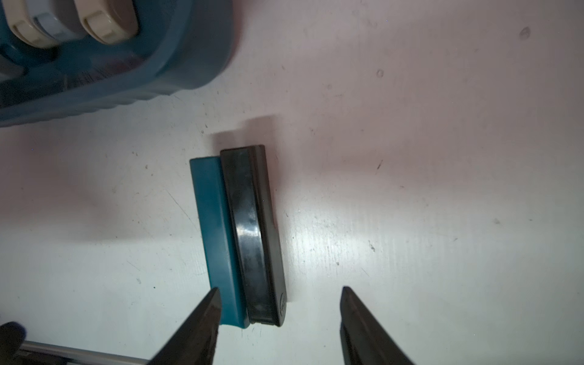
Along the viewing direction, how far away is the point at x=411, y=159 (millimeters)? Approximately 145 millimeters
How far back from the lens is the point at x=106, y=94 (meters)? Approximately 0.117 meters
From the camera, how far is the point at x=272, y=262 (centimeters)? Approximately 16.1 centimeters
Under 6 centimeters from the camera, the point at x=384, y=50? No
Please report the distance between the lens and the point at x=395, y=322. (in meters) Approximately 0.168 meters
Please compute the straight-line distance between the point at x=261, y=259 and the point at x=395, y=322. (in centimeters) Approximately 12.1 centimeters
